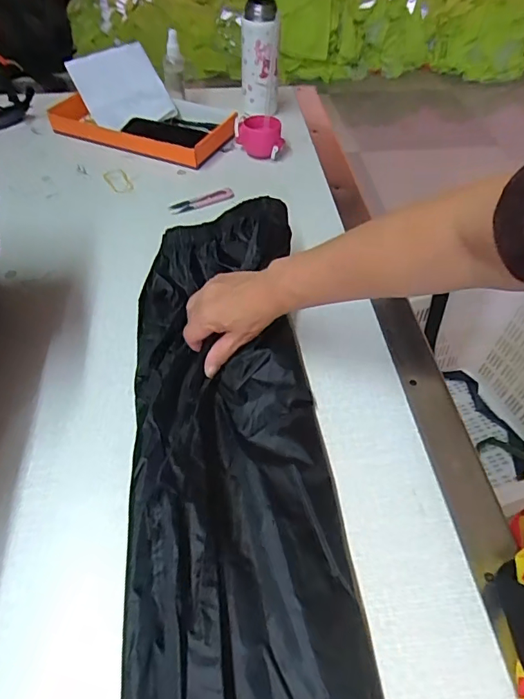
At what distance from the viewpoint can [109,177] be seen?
78.9 cm

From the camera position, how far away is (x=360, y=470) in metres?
0.455

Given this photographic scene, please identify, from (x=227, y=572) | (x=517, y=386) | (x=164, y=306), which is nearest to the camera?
(x=227, y=572)

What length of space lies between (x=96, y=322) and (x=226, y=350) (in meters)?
0.181

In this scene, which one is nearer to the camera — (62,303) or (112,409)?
(112,409)

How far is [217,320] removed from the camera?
1.608ft

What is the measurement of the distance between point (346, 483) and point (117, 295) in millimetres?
351

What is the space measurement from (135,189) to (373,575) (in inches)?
25.78

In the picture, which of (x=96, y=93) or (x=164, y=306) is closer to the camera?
(x=164, y=306)

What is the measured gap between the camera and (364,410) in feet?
1.630

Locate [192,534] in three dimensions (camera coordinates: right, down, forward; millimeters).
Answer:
(-53, 140, 365)

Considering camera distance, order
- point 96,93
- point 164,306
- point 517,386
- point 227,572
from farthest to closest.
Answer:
point 517,386
point 96,93
point 164,306
point 227,572

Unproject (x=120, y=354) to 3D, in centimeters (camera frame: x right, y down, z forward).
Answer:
(-16.0, 0.6, 54.2)

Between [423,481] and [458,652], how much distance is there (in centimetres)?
13.6

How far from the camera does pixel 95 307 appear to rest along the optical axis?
590 mm

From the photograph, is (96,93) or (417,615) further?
(96,93)

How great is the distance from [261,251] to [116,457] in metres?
0.266

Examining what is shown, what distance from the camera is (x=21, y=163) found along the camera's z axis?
32.13 inches

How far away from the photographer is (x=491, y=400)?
1.484 m

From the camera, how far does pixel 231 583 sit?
0.360 m

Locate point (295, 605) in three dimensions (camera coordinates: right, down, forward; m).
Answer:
(0.024, 0.182, 0.343)

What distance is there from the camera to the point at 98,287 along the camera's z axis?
60.4 cm

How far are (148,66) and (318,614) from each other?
95.7 cm
